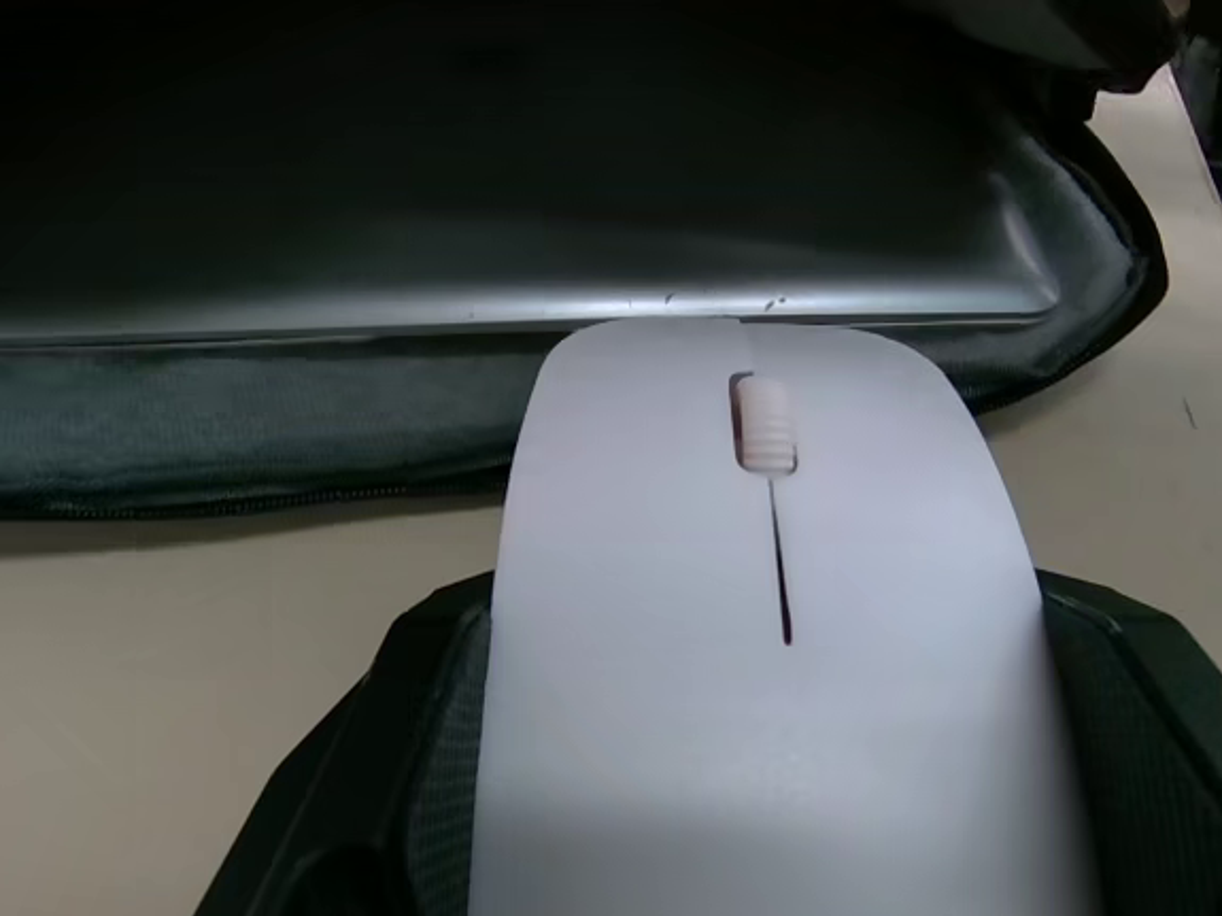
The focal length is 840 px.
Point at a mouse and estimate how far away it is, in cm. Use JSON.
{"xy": [781, 795], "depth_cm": 7.2}
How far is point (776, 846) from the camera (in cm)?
7.0
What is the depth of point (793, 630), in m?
0.081
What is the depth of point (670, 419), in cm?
9.6
